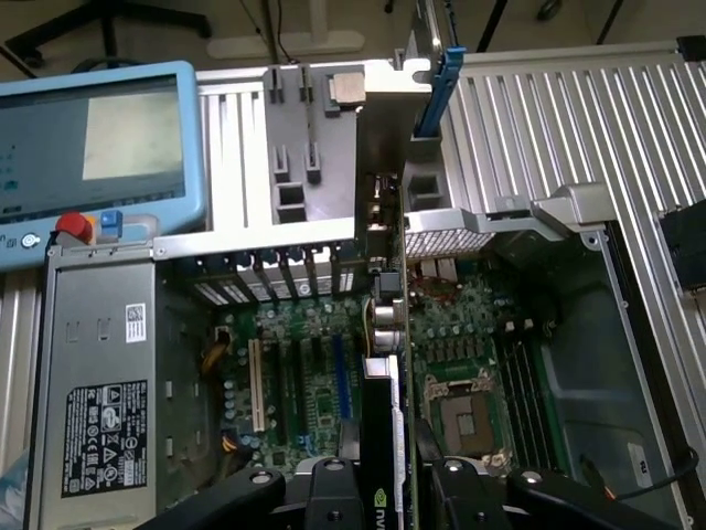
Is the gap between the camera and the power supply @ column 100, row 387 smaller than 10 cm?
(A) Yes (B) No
(B)
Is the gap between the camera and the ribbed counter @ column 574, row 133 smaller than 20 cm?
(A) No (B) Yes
(A)
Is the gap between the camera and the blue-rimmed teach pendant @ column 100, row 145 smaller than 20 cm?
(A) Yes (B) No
(B)
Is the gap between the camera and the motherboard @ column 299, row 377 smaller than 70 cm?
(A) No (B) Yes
(B)
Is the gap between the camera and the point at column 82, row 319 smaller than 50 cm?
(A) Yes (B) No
(A)
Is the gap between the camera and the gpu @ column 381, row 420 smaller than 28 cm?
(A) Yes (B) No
(A)
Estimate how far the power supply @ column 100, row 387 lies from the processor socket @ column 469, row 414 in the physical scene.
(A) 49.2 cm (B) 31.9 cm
(B)
